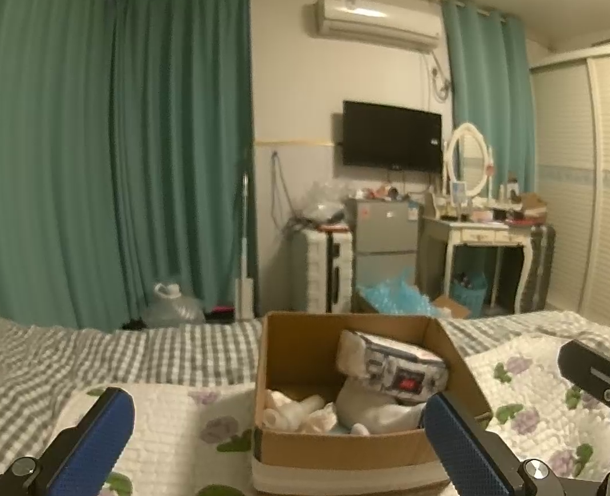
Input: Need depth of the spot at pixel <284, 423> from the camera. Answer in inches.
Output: 12.4 in
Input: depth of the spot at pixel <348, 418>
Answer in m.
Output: 0.336 m
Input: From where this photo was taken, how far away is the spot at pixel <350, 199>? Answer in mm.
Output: 1973 mm
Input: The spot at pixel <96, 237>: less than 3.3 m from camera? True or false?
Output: true
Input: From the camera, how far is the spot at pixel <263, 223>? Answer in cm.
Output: 222.2 cm
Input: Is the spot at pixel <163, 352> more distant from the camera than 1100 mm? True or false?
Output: false
